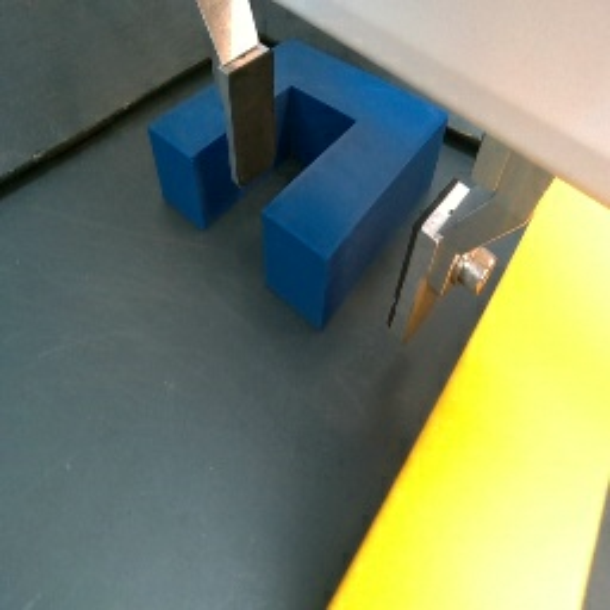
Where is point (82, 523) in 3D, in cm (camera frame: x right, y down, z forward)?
(-6.5, 4.8, 11.1)

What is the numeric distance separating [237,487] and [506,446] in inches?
3.02

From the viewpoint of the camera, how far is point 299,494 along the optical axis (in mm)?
117

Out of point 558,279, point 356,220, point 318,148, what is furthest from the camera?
point 318,148

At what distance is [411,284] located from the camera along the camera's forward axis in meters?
0.121

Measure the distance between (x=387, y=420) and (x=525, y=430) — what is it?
0.158 ft

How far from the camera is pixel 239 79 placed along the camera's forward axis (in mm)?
146

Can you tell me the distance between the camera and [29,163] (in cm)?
18.8

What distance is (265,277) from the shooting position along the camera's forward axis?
15.5cm

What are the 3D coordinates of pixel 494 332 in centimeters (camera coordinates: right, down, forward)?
(5.5, 0.5, 10.3)

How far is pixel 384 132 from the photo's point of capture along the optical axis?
0.545 feet

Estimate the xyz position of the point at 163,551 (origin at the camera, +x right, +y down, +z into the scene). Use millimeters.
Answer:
(-39, 53, 108)

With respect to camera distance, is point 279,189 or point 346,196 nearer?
point 346,196

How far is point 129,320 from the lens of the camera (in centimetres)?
14.9

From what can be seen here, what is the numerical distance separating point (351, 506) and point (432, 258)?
2.43 inches

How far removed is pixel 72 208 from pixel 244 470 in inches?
5.31

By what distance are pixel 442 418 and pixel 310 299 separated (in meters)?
0.064

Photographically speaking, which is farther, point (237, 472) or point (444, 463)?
point (237, 472)

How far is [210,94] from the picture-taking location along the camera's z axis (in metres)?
0.180

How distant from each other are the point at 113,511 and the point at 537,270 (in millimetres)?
142

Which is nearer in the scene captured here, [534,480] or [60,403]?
[534,480]

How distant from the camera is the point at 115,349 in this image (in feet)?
0.465

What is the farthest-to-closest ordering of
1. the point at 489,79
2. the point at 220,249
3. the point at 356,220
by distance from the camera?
1. the point at 220,249
2. the point at 356,220
3. the point at 489,79
